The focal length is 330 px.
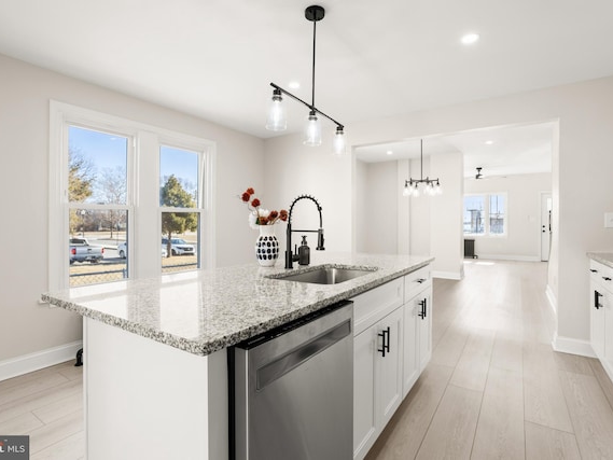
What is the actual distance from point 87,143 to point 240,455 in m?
3.25

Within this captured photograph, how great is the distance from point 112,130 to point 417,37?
9.44ft

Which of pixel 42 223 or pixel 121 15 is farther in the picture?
pixel 42 223

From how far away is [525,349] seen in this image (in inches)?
123

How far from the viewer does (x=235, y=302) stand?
120 cm

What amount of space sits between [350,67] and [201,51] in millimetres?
1198

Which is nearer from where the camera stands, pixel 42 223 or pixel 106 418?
pixel 106 418

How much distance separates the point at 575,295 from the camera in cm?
309

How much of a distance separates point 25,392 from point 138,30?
265 centimetres

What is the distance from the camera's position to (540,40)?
2.40m

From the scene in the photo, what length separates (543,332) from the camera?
3580 millimetres

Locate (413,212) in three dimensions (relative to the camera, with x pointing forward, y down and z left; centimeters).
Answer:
(753, -39, -238)

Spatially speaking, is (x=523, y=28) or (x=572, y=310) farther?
(x=572, y=310)

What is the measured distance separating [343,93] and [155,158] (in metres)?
2.13

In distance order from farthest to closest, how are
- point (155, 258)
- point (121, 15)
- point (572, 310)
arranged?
point (155, 258) > point (572, 310) > point (121, 15)

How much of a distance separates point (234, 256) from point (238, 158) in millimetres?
1381

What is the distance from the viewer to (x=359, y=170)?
7609 millimetres

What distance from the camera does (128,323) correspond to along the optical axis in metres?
0.96

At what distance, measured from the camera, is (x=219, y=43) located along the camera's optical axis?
2410mm

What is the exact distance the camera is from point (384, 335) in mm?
1697

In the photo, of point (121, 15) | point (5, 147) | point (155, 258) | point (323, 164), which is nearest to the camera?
point (121, 15)

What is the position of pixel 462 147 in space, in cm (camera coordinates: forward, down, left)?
(618, -152, -286)

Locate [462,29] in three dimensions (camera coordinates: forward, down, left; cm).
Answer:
(226, -134, -104)
